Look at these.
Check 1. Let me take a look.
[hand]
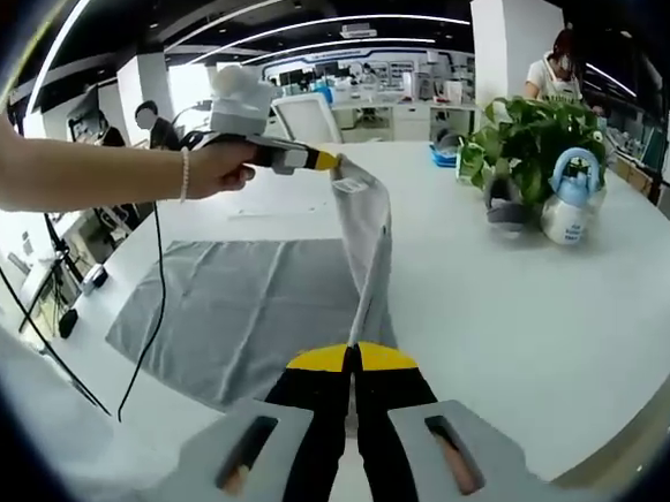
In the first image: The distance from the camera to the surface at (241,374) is 27 cm.
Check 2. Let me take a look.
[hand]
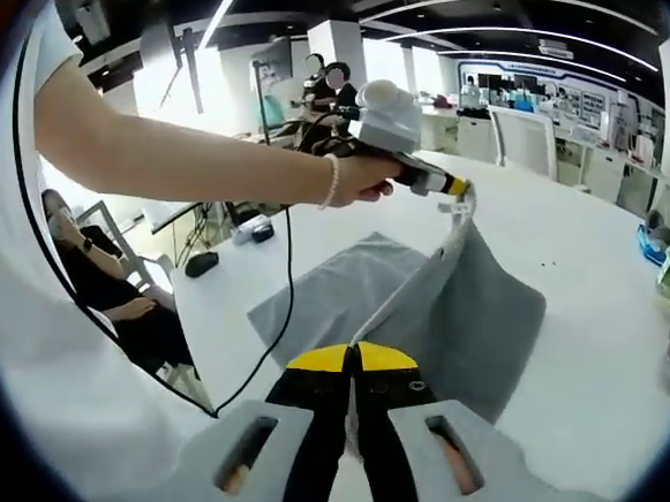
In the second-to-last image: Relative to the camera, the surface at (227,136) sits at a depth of 23 cm.
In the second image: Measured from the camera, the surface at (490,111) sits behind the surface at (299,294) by 49 cm.
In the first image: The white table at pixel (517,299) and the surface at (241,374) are 41 cm apart.
